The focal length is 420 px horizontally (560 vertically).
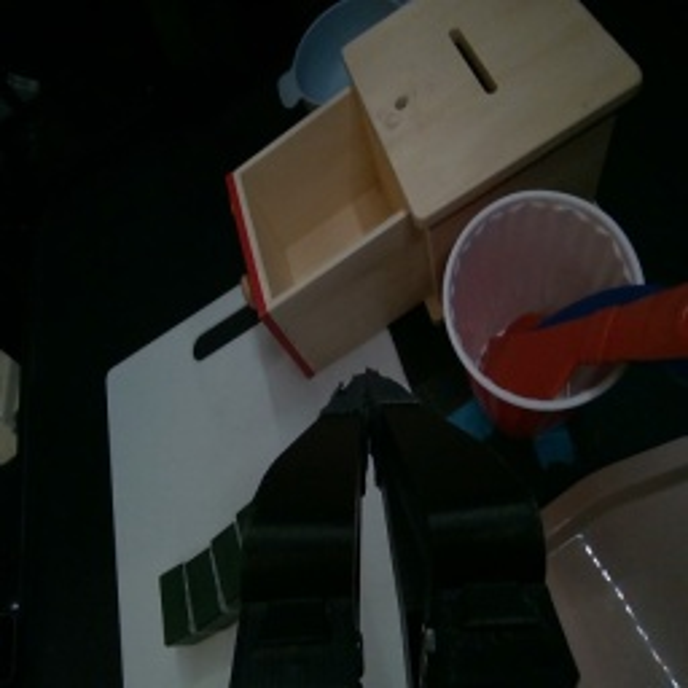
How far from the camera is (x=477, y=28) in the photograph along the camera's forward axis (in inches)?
11.94

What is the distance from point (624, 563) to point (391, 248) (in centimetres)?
20.8

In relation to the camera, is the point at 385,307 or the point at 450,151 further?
the point at 385,307

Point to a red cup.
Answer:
[536, 296]

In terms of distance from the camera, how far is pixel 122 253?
0.491 meters

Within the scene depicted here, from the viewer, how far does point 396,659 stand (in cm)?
27.9

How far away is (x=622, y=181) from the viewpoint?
346 millimetres

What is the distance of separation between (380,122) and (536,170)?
0.109 meters

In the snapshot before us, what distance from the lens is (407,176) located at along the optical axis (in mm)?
277

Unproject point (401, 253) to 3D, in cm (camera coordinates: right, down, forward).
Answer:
(4.0, -4.8, 30.5)

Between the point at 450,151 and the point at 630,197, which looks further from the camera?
the point at 630,197

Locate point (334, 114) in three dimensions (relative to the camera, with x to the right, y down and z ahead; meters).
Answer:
(-0.010, -0.141, 0.347)

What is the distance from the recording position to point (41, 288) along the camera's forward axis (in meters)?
0.509

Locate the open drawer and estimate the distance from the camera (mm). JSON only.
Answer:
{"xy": [323, 229], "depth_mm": 408}

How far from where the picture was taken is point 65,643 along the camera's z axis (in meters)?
0.341

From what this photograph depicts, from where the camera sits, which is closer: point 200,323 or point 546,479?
point 546,479

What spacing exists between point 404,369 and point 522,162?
147 millimetres

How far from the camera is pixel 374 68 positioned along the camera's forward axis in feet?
1.053

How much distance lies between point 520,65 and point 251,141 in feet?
1.039
